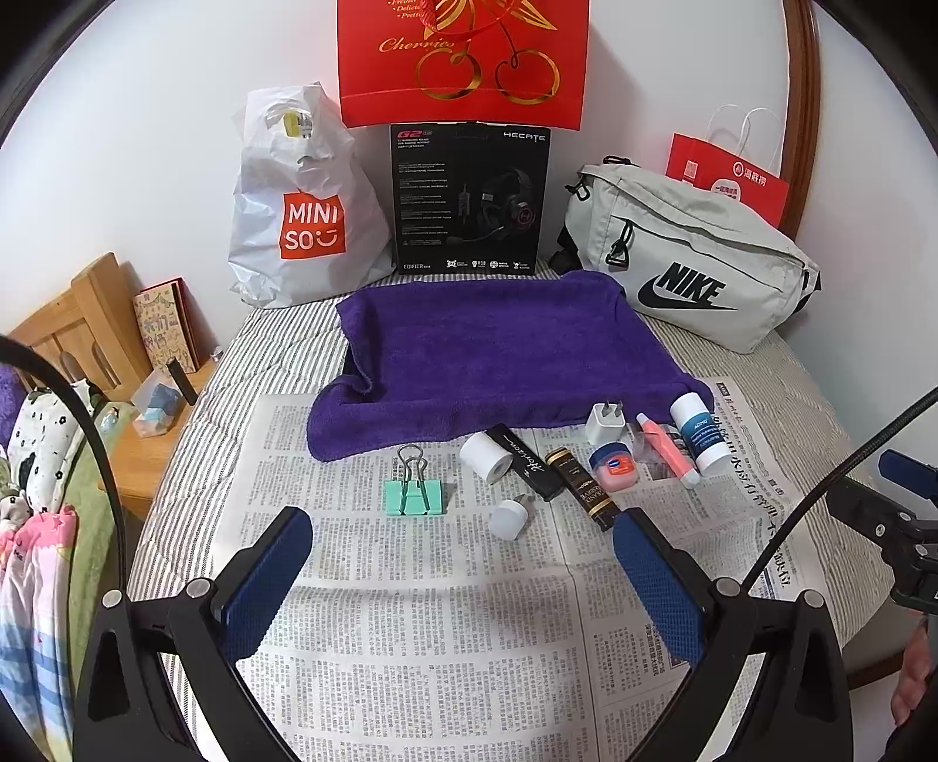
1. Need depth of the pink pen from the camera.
about 281 millimetres
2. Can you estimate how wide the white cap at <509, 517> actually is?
about 25 millimetres
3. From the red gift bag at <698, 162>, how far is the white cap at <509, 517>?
about 578 millimetres
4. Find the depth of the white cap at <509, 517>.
about 238 millimetres
